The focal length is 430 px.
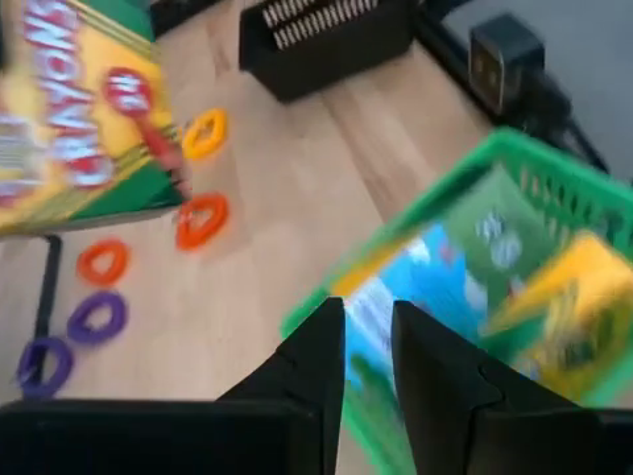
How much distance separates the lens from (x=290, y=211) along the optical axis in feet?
1.047

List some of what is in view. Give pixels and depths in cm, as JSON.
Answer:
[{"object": "held crayon box", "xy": [42, 126], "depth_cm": 10.9}]

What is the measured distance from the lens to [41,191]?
0.353 ft

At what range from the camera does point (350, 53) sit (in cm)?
35.3

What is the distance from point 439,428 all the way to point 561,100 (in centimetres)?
24.2

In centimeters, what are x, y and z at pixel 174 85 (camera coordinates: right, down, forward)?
(-16.5, -17.8, 50.0)

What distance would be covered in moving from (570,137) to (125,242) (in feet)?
1.144

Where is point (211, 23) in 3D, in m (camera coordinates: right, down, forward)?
(-0.135, -0.276, 0.550)

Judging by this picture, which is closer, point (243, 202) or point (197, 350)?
point (197, 350)

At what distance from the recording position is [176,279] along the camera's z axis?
328 millimetres

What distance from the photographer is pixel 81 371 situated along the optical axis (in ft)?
1.032

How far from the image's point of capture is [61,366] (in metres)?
0.318

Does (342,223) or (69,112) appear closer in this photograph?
(69,112)

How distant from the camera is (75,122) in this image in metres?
0.114

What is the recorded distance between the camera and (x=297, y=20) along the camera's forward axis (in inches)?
16.05

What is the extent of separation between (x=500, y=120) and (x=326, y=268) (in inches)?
6.15

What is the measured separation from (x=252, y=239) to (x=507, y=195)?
0.611 feet

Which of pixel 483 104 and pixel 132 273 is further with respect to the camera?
pixel 132 273
